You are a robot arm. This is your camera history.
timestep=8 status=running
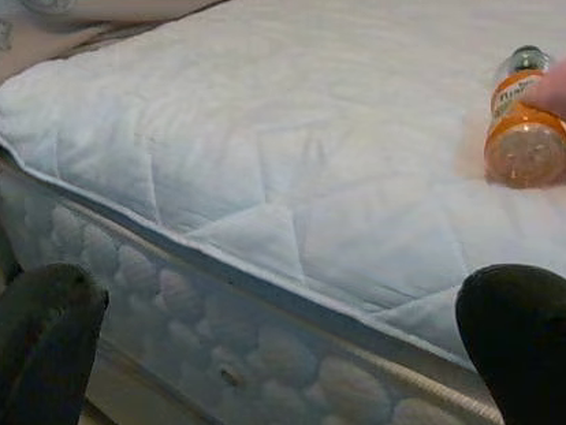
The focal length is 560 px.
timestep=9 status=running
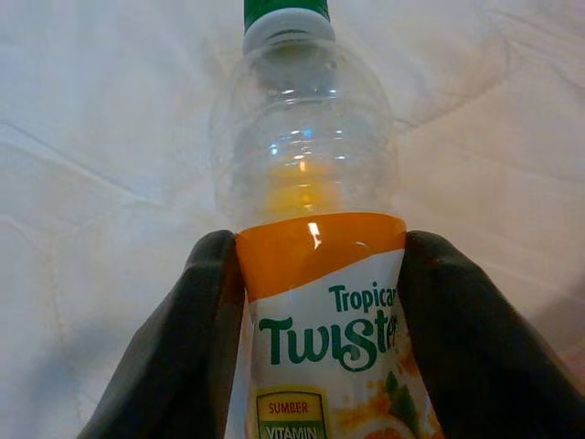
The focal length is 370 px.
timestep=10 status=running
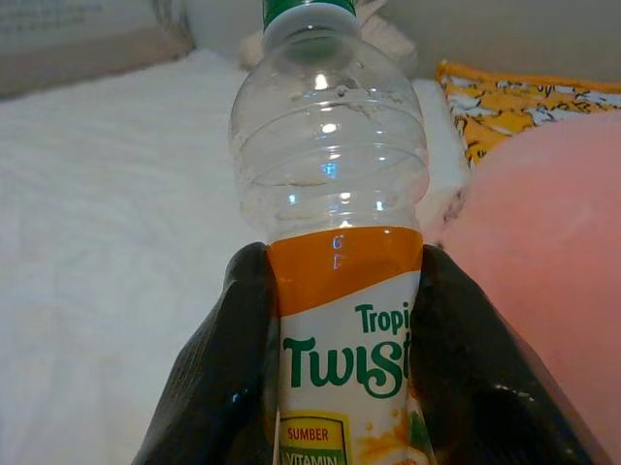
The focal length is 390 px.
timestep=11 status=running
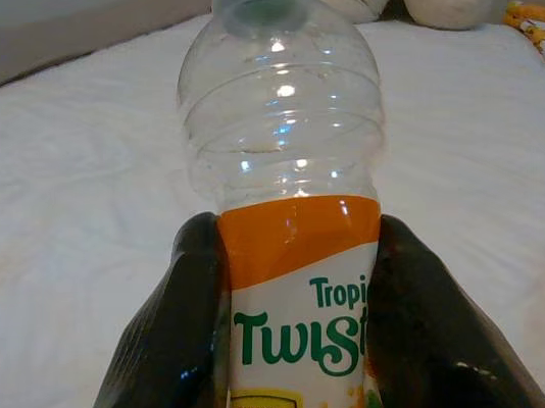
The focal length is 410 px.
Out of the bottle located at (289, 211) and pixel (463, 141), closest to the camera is the bottle located at (289, 211).
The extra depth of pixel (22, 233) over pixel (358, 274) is twenty-four centimetres.
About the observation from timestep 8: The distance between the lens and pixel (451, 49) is sixty-seven centimetres.
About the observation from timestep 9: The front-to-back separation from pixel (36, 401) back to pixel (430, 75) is four centimetres.
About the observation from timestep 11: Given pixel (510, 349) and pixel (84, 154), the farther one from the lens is pixel (84, 154).
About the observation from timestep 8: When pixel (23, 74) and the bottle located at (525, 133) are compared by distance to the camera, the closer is the bottle located at (525, 133).
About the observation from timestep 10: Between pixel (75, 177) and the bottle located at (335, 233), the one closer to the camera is the bottle located at (335, 233).
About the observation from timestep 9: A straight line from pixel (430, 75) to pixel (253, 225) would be ten centimetres long.
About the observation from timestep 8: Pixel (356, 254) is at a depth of forty-one centimetres.
